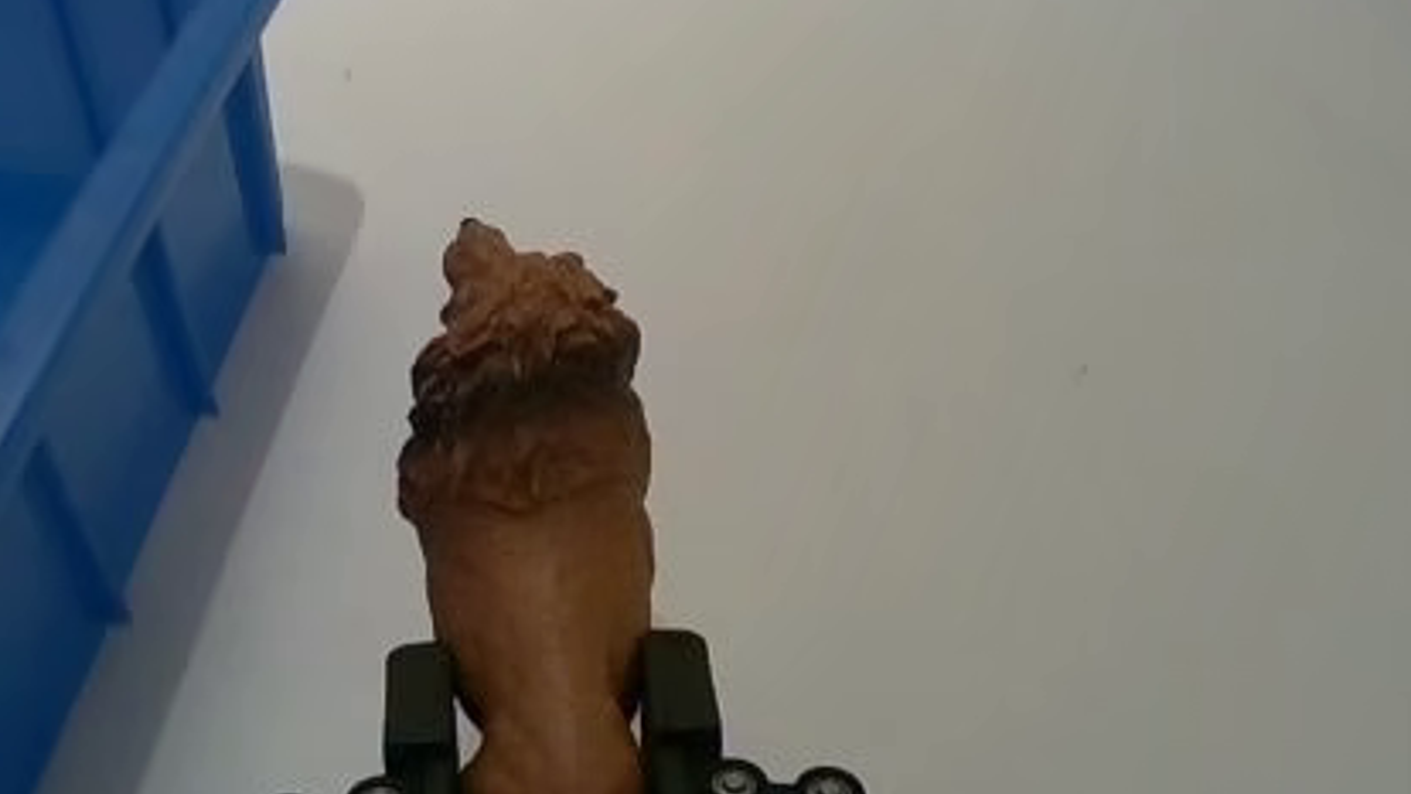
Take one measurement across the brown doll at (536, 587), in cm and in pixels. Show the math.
Physical size ≈ 2.8 cm
Edges: (427, 587), (652, 587)
Size in pixels = 652 - 427 = 225 px
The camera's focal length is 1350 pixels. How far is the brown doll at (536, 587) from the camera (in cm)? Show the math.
Depth = focal length * physical size / size in pixels = 1350 * 2.8 / 225 = 16.8 cm
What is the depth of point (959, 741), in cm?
22.0
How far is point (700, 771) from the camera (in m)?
0.151
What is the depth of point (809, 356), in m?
0.279
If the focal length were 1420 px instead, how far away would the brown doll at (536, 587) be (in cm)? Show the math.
Depth = focal length * physical size / size in pixels = 1420 * 2.8 / 225 = 17.7 cm
